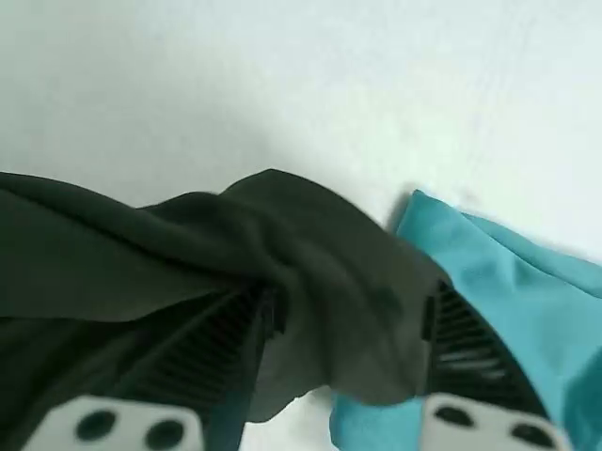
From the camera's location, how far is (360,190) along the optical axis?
0.231 meters

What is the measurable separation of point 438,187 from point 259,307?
15.3 cm

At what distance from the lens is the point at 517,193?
9.50 inches

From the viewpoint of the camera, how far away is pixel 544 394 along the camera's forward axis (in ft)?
0.761

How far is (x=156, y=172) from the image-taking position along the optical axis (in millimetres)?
219

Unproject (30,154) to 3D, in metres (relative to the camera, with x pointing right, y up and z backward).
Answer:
(-0.139, 0.035, -0.211)

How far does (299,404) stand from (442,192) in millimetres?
141

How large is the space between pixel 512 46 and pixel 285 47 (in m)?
0.126

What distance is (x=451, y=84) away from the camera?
0.767ft

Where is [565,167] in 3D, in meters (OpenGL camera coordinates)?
(0.146, 0.033, -0.244)

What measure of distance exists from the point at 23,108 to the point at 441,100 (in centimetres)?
21.5

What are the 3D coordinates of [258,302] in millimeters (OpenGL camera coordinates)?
(-15, -21, -119)

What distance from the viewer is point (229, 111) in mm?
221

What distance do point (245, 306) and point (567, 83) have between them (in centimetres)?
23.0

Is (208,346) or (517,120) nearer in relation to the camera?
(208,346)

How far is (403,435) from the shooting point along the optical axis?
0.692 ft

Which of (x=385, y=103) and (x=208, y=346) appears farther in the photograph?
(x=385, y=103)

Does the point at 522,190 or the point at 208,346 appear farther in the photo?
the point at 522,190

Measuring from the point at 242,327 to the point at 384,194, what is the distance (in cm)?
14.5

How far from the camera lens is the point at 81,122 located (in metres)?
0.213

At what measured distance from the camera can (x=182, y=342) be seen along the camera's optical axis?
0.314ft
